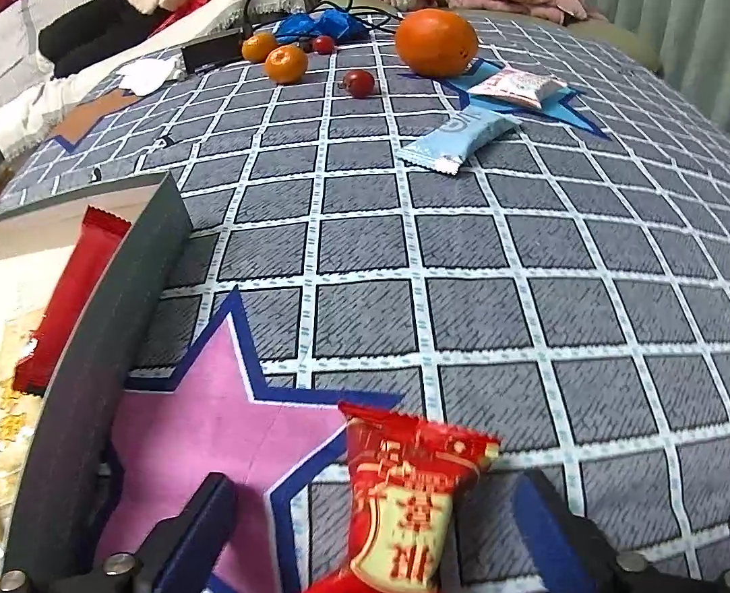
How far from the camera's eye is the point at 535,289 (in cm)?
15.7

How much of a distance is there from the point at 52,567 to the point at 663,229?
0.31 meters

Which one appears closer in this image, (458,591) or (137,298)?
(458,591)

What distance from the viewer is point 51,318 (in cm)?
12.2

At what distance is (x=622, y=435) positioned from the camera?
0.375 feet

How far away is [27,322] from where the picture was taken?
0.14 m

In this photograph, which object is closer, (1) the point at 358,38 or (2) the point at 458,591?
(2) the point at 458,591

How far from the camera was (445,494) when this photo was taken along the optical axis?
0.09m

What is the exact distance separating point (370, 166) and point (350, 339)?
11.3 centimetres

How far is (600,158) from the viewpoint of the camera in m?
0.23

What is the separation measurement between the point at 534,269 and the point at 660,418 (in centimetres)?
7.9

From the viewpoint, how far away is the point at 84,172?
0.849 ft

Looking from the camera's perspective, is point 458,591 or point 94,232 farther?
point 94,232

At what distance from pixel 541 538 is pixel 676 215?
218mm

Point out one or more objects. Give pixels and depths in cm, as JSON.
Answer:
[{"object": "tray", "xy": [114, 339], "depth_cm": 13.0}, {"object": "red packet", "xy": [404, 536], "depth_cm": 8.1}]

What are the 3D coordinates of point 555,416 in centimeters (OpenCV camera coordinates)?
(6.3, 3.7, 12.1)

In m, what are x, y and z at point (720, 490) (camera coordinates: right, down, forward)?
(0.129, 0.062, 0.095)

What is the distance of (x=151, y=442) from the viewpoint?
0.12 meters
